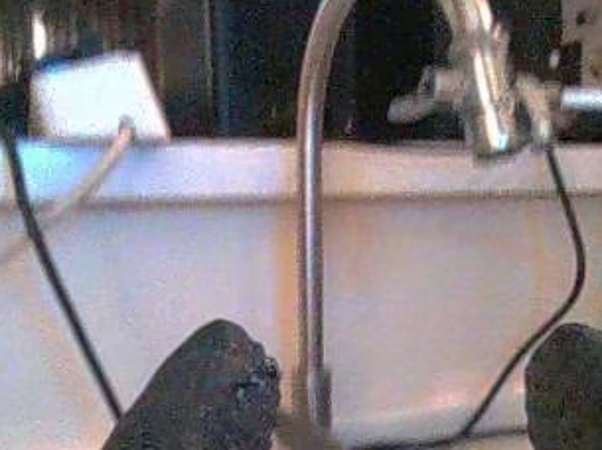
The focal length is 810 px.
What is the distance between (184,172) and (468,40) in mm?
227

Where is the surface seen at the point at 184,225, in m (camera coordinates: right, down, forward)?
(-0.076, 0.002, 0.529)

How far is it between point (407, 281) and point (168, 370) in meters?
0.515

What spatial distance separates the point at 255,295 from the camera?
553mm

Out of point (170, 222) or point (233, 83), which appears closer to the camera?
point (170, 222)

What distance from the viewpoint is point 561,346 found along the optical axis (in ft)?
0.311

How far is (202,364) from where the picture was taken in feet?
0.295

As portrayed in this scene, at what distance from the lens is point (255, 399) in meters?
0.091

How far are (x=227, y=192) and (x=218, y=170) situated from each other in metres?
0.016

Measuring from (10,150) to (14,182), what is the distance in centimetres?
2.9

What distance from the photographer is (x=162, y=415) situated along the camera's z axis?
7.9cm

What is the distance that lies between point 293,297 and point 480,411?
178 mm

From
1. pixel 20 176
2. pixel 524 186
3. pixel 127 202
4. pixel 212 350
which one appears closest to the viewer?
pixel 212 350

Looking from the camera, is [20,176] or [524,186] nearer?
[20,176]

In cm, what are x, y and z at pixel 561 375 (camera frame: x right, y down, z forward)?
(3.1, 1.8, 9.1)

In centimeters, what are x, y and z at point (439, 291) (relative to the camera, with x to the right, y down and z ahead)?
(10.7, 5.2, 60.9)

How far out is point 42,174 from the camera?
468 mm

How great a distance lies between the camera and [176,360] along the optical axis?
0.093m

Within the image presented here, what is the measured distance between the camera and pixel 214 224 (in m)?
0.538

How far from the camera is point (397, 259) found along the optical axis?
0.593 metres

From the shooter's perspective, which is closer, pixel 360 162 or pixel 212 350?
pixel 212 350

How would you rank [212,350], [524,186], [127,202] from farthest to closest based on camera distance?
[524,186] > [127,202] > [212,350]

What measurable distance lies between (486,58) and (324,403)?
261 mm
